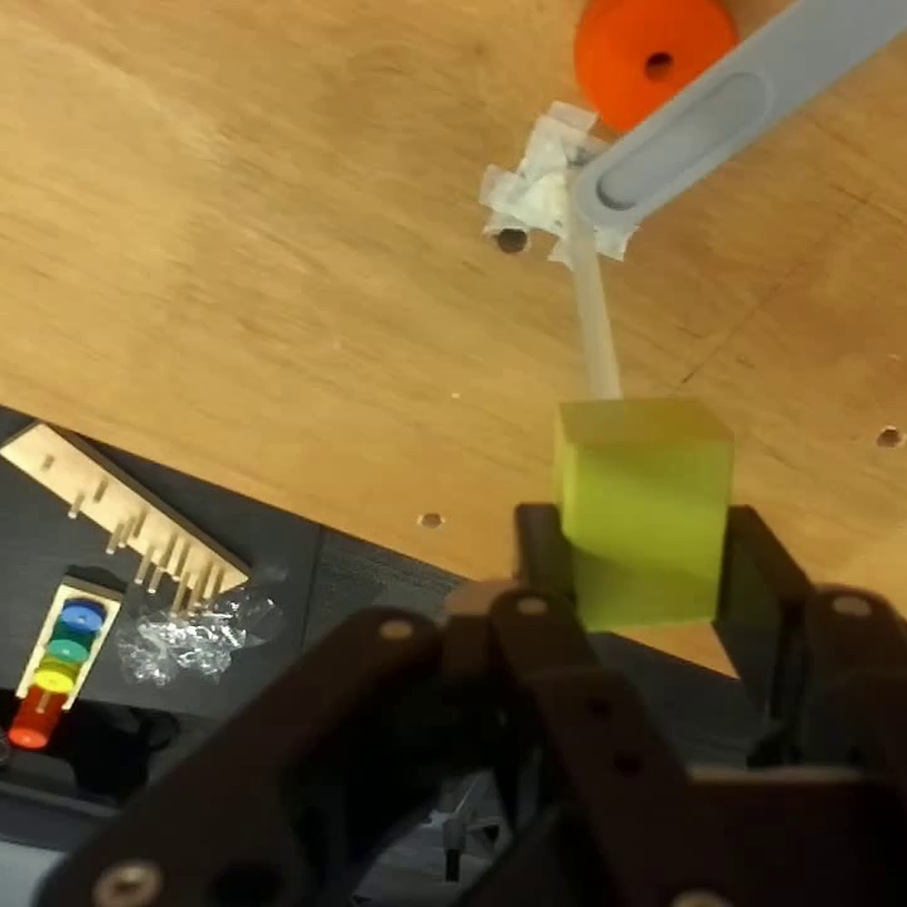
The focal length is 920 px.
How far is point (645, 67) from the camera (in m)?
0.220
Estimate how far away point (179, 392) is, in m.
0.325
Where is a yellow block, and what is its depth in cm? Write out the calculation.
Pixel: (650, 517)
Endpoints: (643, 399), (650, 625)
Span in pixels = sqrt((650 - 643)**2 + (625 - 399)**2) = 226 px
Physical span ~ 4.0 cm
Distance = focal length * physical span / span in pixels = 920 * 4.0 / 226 = 16.3 cm
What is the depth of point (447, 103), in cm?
24.9
